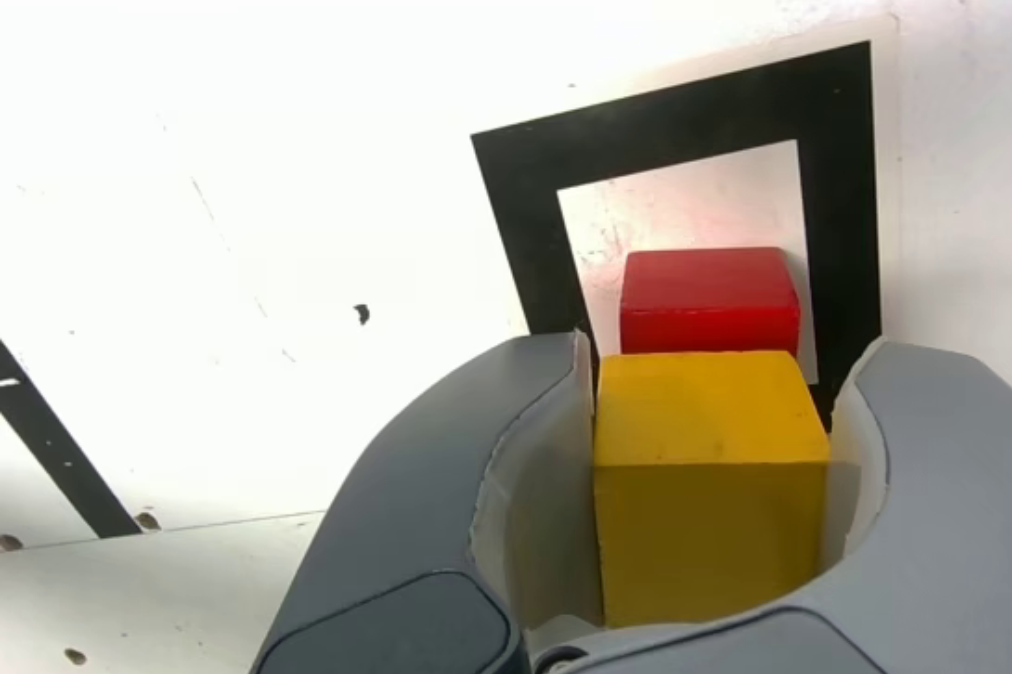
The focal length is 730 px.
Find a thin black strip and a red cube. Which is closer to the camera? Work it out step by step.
Thin black strip: at (52, 435), depth ≈ 25.0 cm
Red cube: at (708, 301), depth ≈ 16.3 cm
Compare the depths: 16.3 < 25.0
Closer: red cube
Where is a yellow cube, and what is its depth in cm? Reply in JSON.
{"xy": [706, 479], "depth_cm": 11.8}
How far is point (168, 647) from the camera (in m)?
0.307
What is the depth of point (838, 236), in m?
0.189
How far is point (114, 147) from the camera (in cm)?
19.4
